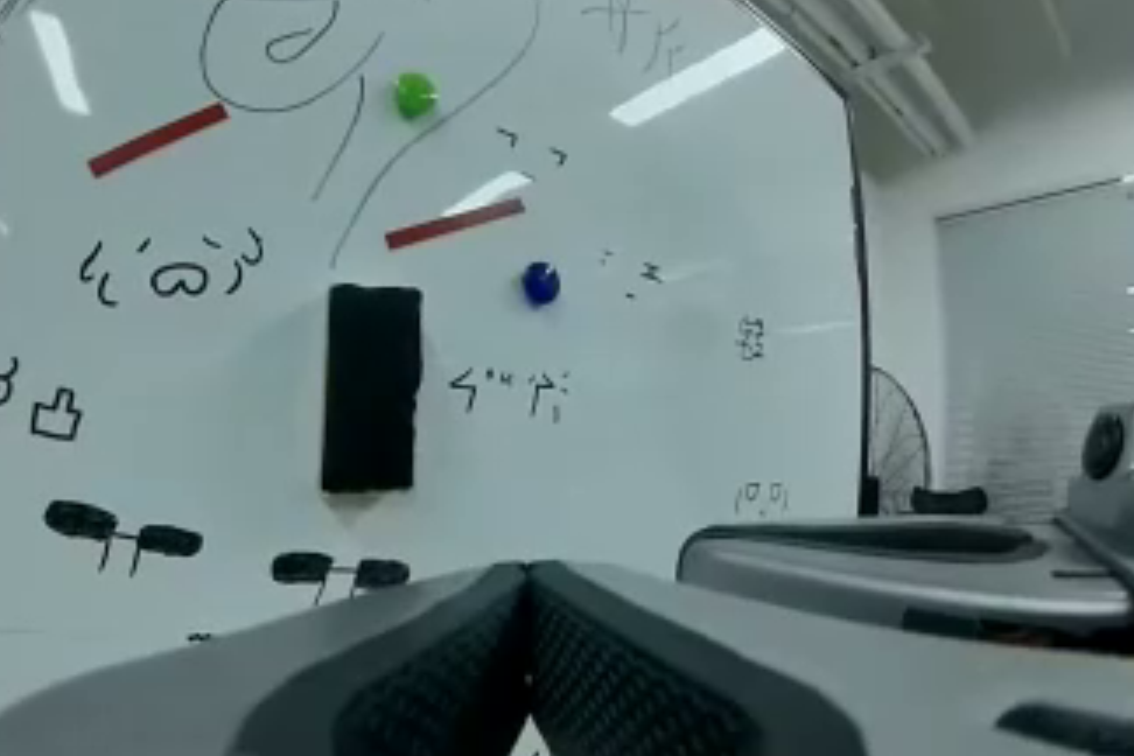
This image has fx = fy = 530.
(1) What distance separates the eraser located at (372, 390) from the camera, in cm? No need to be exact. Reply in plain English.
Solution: The eraser located at (372, 390) has a depth from the camera of 27 cm.
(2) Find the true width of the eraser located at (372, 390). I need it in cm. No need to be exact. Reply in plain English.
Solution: The eraser located at (372, 390) is approximately 5 cm in width.
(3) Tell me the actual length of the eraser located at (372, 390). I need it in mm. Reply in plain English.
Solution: Measured along its longest side, the eraser located at (372, 390) is about 108 mm.
